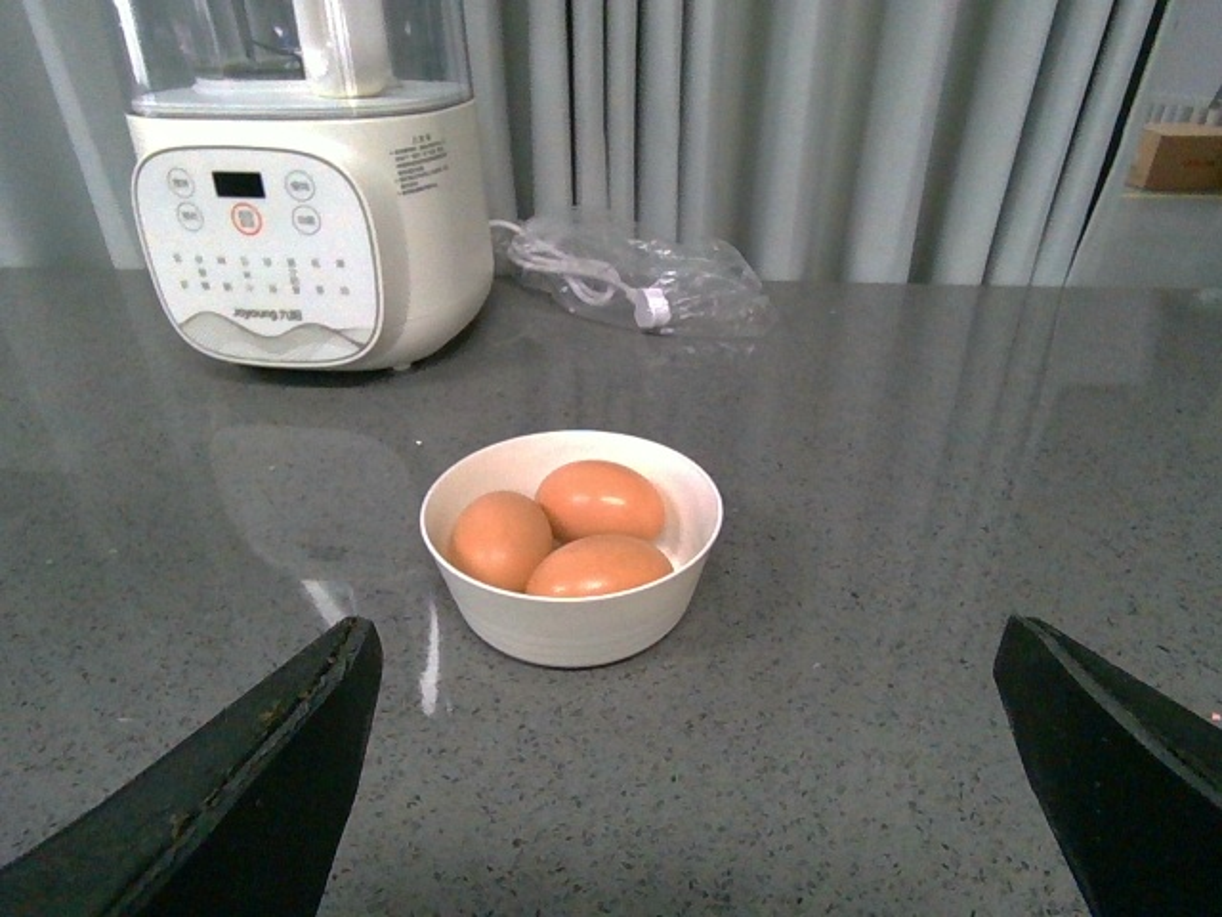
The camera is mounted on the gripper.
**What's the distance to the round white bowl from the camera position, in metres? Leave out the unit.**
0.270

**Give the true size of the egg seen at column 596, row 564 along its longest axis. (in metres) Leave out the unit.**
0.049

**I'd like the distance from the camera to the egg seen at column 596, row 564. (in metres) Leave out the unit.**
0.275

